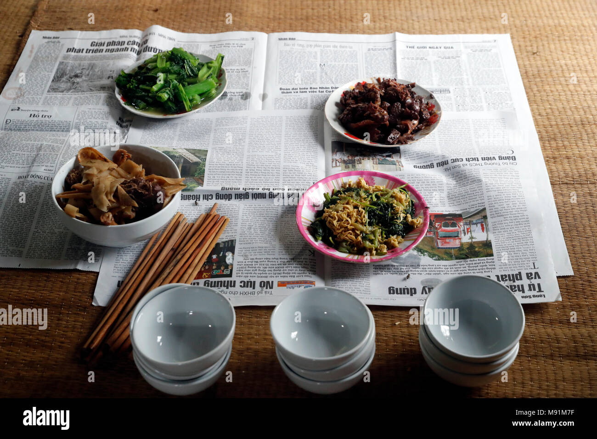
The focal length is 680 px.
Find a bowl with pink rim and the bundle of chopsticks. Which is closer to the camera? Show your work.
Bowl with pink rim: at (371, 179), depth ≈ 88.4 cm
Bundle of chopsticks: at (153, 273), depth ≈ 78.8 cm
Comparison: 78.8 < 88.4
Closer to the camera: bundle of chopsticks
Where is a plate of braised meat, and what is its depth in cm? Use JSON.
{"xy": [383, 111], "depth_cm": 94.8}
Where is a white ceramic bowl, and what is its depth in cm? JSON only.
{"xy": [125, 229], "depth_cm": 77.3}
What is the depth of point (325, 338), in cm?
71.2
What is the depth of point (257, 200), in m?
0.888
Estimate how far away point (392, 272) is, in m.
0.802
